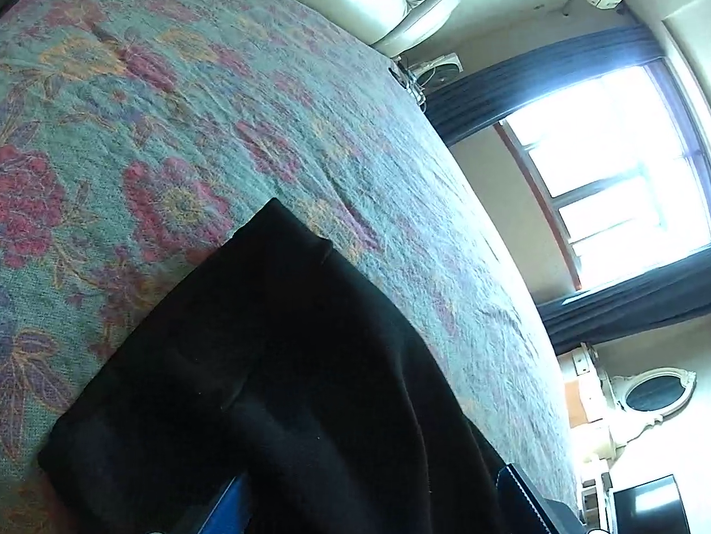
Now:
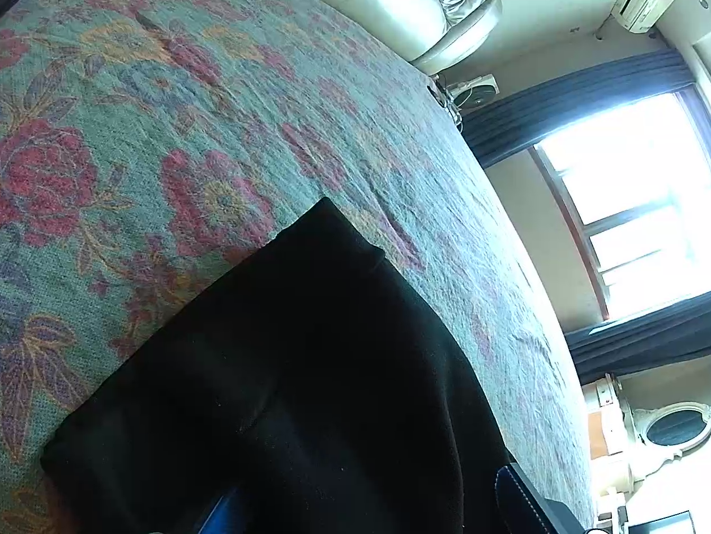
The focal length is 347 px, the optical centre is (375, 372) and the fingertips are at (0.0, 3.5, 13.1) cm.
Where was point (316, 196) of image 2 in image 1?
[272, 191]
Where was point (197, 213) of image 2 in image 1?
[159, 221]
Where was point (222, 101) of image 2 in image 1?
[178, 107]
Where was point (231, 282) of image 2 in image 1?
[190, 284]
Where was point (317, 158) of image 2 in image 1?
[273, 153]
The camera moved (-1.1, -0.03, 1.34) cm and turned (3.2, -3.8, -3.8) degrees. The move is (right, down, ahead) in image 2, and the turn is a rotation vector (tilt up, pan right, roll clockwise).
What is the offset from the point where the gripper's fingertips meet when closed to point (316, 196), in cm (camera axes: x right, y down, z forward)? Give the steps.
Same point in image 1: (272, 191)
Lens distortion: too large to triangulate
Depth ≈ 23.0 cm
Right of the camera ≈ -4.3 cm
Down from the camera ≈ -12.9 cm
Offset = (right, down, depth) − fingertips = (-4.3, -12.9, 23.0) − (0.0, 3.5, 13.1) = (-4.3, -16.4, 9.9) cm
If I closed now, would that point be between the fingertips? no
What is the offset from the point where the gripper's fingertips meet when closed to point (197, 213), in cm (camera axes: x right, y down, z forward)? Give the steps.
Same point in image 1: (159, 221)
Lens distortion: too large to triangulate
Depth ≈ 14.1 cm
Right of the camera ≈ -8.7 cm
Down from the camera ≈ -7.8 cm
Offset = (right, down, depth) − fingertips = (-8.7, -7.8, 14.1) − (0.0, 3.5, 13.1) = (-8.7, -11.3, 1.0) cm
If I closed now, would that point be between the fingertips? no
